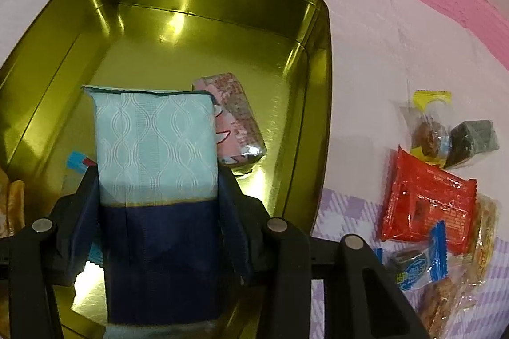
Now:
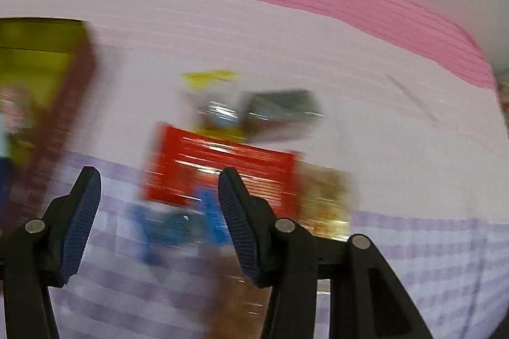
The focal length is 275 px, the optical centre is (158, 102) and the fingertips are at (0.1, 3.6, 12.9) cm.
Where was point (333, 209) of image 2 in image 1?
[490, 238]
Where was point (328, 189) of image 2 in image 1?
[489, 218]
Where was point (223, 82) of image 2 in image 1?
[444, 104]
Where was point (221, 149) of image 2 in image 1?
[440, 179]
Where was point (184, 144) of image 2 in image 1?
[419, 175]
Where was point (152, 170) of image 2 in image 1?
[388, 204]
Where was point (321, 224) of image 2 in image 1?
[484, 252]
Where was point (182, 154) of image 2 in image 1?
[419, 187]
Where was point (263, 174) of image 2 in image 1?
[459, 204]
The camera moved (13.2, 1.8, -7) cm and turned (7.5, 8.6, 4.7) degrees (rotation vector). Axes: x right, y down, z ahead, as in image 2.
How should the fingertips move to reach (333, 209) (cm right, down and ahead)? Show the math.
Match in image 1: (490, 238)
Lens distortion: too large to triangulate
Estimated depth ≈ 15.4 cm
Right of the camera ≈ 12.4 cm
Down from the camera ≈ 7.6 cm
From the fingertips = (right, down, depth) - fingertips = (12.4, 7.6, 15.4) - (0.1, 3.6, 12.9) = (12.3, 4.0, 2.5) cm
Would closing now pinch that exact spot? no
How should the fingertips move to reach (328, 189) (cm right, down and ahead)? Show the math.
Match in image 1: (489, 218)
Lens distortion: too large to triangulate
Estimated depth ≈ 16.5 cm
Right of the camera ≈ 12.4 cm
Down from the camera ≈ 6.3 cm
From the fingertips = (right, down, depth) - fingertips = (12.4, 6.3, 16.5) - (0.1, 3.6, 12.9) = (12.3, 2.7, 3.6) cm
Would closing now pinch that exact spot? no
